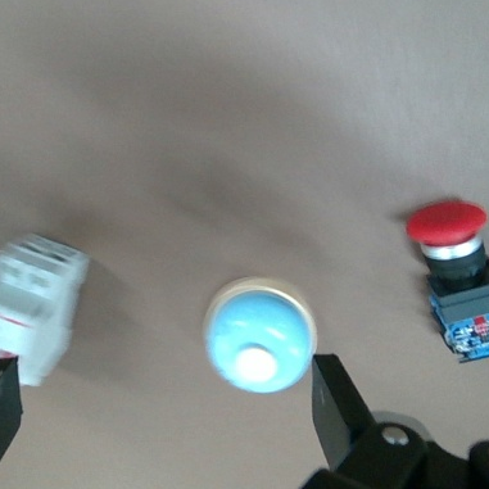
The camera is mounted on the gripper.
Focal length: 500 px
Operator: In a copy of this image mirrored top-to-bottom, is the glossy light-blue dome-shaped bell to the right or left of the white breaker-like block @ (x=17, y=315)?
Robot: right
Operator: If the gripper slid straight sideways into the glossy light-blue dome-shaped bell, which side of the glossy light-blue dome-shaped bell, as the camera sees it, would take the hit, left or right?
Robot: left
